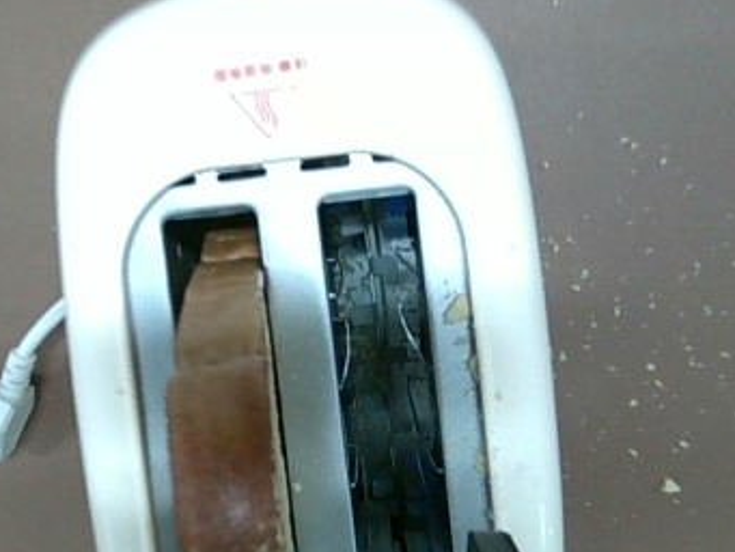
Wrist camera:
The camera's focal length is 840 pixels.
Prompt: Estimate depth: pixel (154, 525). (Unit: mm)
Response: Approx. 223 millimetres

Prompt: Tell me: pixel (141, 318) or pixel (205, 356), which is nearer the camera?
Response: Pixel (205, 356)

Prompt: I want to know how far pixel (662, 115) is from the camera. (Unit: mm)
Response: Approx. 377 millimetres

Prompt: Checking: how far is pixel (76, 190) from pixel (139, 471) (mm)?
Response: Approx. 77 millimetres

